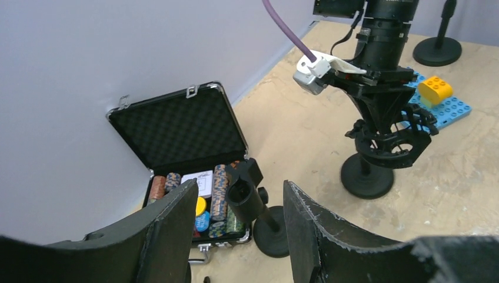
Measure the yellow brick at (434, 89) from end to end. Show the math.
True span ≈ 5.7 cm
Endpoints: (429, 78), (441, 101)
Span in the image = √((441 - 429)² + (101 - 78)²) = 26 px
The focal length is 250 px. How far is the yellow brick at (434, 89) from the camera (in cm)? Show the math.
Depth = focal length × true span / span in the image = 250 × 5.7 / 26 = 54.8 cm
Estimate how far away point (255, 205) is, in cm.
35.7
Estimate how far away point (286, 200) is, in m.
0.13
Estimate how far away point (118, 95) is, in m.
0.61
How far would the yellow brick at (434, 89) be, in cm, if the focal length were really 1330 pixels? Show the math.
Depth = focal length × true span / span in the image = 1330 × 5.7 / 26 = 291.6 cm
